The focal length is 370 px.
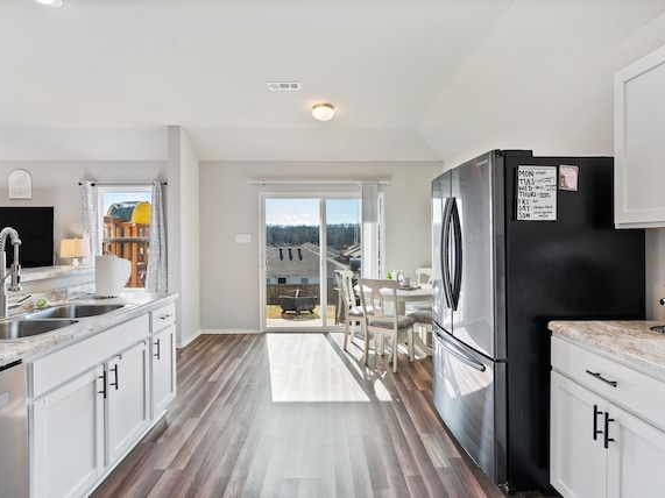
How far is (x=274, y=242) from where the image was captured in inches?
209

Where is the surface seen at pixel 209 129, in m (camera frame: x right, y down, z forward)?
(-1.54, -1.48, 4.62)

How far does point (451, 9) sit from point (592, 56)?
3.03 feet

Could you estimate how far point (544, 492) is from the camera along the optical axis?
1.87 m

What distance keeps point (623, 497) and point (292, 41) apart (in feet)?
10.4

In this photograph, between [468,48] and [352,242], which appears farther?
[352,242]

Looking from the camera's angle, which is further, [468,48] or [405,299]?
[405,299]

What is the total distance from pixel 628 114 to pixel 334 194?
12.6ft

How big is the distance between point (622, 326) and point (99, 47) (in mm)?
3843

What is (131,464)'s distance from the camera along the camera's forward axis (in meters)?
2.10

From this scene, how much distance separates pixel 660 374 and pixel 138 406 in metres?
2.52

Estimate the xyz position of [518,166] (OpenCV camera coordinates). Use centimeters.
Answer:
(93, -41, 186)

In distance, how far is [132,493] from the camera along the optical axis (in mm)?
1856

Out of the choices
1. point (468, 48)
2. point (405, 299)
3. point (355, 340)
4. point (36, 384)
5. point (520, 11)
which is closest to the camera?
point (36, 384)

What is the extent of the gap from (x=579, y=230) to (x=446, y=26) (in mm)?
1687

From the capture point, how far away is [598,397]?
4.90 feet

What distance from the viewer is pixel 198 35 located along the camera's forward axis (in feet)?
8.91

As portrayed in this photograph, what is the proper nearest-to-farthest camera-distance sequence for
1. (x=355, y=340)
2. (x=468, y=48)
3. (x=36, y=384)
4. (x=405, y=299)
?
(x=36, y=384) < (x=468, y=48) < (x=405, y=299) < (x=355, y=340)

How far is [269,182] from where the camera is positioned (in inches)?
204

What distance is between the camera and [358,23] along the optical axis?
8.51ft

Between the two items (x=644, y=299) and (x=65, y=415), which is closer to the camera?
(x=65, y=415)

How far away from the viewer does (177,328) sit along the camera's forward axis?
447 centimetres

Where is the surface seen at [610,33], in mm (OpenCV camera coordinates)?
(1582, -1229, 2125)
